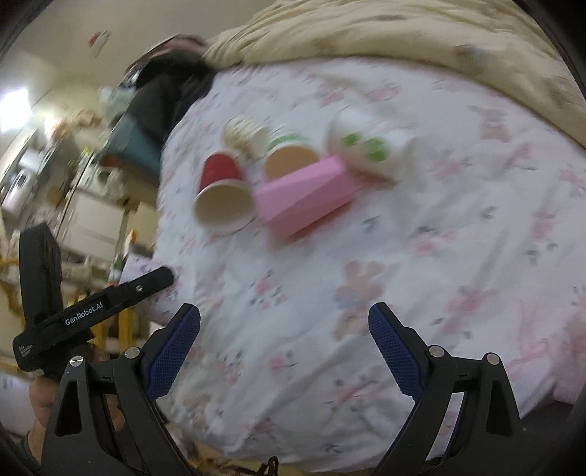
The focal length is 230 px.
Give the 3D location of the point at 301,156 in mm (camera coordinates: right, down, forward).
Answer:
(20, -98, 238)

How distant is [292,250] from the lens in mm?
264

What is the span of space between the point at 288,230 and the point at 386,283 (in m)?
0.116

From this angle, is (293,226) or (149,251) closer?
(293,226)

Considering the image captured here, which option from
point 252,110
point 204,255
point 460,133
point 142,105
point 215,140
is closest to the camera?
point 460,133

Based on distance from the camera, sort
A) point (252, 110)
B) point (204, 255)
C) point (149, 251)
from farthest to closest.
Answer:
point (149, 251), point (252, 110), point (204, 255)

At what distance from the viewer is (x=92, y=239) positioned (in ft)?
6.015

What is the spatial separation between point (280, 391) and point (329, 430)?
0.218ft

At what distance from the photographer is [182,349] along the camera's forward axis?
88mm

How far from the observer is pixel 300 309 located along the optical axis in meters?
0.233

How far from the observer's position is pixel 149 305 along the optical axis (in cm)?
16.8

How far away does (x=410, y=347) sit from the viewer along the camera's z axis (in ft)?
0.236

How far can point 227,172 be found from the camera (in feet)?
0.944

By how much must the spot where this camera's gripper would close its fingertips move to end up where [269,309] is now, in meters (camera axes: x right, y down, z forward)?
(-0.018, 0.040, 0.125)

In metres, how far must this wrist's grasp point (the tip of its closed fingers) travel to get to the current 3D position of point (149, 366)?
0.084

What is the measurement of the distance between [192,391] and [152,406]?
28.9cm

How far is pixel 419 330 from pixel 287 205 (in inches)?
6.76

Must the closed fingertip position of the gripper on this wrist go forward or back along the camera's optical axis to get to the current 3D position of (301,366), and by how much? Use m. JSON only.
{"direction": "forward", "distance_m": 0.074}

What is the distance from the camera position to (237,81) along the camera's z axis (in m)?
0.545

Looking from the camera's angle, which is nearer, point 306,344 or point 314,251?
point 306,344

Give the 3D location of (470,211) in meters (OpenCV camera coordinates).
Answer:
(0.178, -0.031, 0.158)

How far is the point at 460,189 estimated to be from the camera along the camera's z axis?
0.552 ft

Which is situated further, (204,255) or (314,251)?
(204,255)

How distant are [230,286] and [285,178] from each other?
16.0cm

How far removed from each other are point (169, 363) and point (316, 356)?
16.0cm

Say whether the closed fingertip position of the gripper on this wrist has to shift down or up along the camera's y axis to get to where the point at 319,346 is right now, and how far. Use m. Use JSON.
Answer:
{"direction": "down", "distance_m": 0.065}

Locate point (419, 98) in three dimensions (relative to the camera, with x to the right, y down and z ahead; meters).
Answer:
(0.179, -0.191, 0.210)
